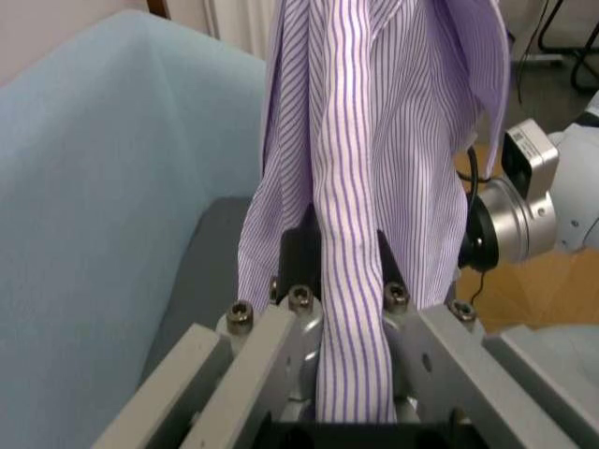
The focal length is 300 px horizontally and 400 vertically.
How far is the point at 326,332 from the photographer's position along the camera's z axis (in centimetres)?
9.8

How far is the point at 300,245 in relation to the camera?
4.62 inches

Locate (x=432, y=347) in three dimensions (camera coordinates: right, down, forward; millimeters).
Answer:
(36, 24, 79)

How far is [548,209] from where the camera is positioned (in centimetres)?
29.2

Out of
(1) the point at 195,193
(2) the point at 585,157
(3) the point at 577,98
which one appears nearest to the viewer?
(2) the point at 585,157

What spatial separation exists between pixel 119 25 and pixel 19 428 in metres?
0.537

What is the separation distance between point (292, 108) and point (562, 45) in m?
2.509

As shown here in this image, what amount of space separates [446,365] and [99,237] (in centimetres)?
56.6

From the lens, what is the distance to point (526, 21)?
1.884 meters

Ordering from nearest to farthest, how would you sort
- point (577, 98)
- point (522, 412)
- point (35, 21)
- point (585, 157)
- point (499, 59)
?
point (522, 412) < point (499, 59) < point (585, 157) < point (35, 21) < point (577, 98)

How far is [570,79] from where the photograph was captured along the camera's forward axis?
1.705 metres

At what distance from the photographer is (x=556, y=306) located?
97.2 centimetres

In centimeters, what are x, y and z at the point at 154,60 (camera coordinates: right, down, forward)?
(-29.6, -26.0, 62.5)

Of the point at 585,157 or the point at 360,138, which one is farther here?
the point at 585,157

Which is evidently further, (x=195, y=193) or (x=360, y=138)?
(x=195, y=193)

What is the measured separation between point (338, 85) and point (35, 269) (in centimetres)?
47.9

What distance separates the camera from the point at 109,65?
536 millimetres

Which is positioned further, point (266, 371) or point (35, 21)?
point (35, 21)

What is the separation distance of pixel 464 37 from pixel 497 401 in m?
0.163

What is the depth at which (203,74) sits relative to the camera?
64.7 cm

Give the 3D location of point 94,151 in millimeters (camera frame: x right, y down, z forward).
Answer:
(-333, -93, 493)

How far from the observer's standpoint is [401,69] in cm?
16.5

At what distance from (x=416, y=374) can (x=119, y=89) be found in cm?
62.2
